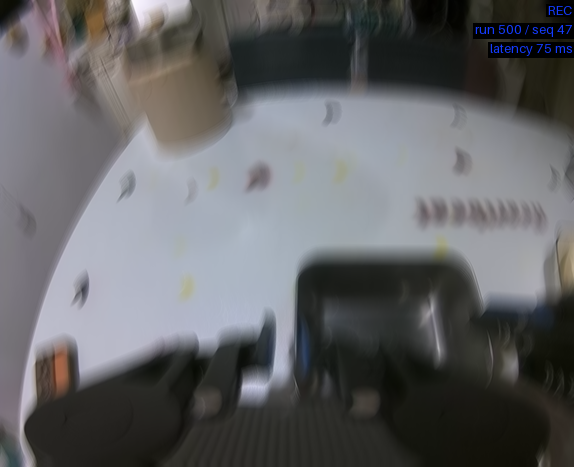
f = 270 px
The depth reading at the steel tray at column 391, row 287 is 20.9 centimetres.
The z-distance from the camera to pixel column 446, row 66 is 60.2 centimetres.
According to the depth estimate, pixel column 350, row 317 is 21.3 centimetres from the camera.
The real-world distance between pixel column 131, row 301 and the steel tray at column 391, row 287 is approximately 25.8 centimetres.
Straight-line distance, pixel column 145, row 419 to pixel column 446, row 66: 106.2 centimetres.
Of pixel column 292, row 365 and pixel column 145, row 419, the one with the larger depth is pixel column 292, row 365.
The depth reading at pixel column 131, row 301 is 25.2 centimetres.
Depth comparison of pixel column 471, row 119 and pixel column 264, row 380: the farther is pixel column 471, row 119.
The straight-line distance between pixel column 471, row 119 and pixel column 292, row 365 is 55.1 centimetres.
